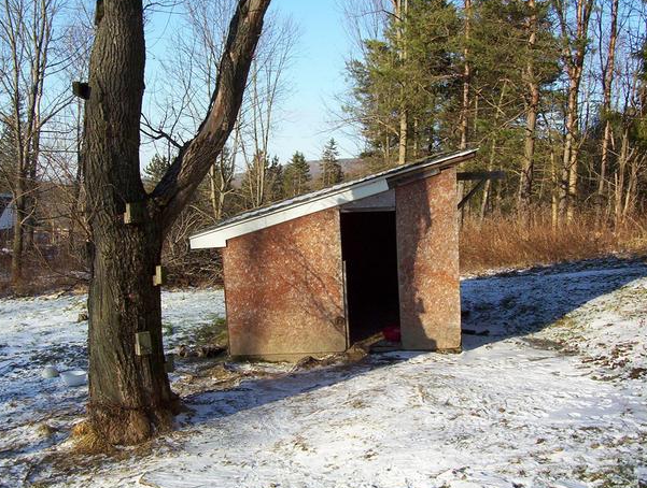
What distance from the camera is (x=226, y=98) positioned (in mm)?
5765

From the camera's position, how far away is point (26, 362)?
8889 mm

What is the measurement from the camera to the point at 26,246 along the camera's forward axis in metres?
20.4

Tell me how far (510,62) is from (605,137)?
6.81 metres

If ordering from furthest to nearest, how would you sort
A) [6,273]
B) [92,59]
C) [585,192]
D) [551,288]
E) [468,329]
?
[585,192] → [6,273] → [551,288] → [468,329] → [92,59]

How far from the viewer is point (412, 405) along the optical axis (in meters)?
5.80

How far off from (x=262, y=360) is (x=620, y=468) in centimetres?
555

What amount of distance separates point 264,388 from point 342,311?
6.33 ft

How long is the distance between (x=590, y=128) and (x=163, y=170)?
1920cm

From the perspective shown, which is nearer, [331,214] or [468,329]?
[331,214]

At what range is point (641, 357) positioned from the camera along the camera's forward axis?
7044 mm

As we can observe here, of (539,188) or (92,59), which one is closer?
(92,59)

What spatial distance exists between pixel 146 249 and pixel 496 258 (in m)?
13.8

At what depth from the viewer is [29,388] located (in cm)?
754

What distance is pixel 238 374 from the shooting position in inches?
308

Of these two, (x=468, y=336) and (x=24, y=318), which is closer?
(x=468, y=336)

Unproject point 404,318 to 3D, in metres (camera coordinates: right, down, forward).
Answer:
(1.20, 1.12, 8.64)

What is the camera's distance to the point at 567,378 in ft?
21.9

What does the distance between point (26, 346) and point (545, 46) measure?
17716mm

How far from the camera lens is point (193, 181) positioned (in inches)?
229

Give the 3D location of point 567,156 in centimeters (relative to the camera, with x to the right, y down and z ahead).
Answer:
(885, -318, 2094)

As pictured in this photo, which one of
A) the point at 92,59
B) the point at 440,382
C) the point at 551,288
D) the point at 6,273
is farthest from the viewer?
the point at 6,273

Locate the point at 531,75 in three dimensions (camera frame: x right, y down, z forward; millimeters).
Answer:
(7096, -5754, 19739)
